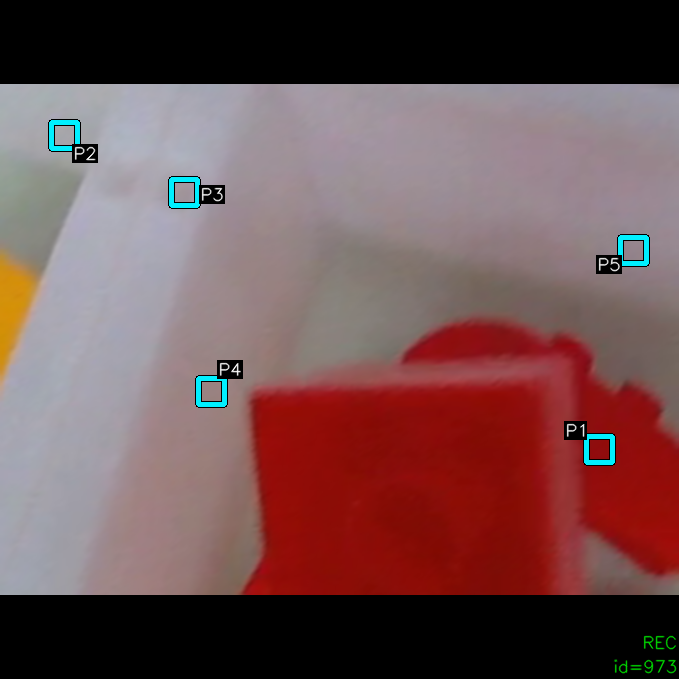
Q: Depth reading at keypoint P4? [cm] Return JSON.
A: {"estimate_cm": 17.6}
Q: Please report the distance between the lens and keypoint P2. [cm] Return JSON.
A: {"estimate_cm": 22.1}
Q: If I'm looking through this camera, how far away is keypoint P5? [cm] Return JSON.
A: {"estimate_cm": 19.0}
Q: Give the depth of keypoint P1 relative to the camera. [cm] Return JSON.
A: {"estimate_cm": 18.0}
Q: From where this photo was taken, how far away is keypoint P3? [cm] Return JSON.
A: {"estimate_cm": 15.7}
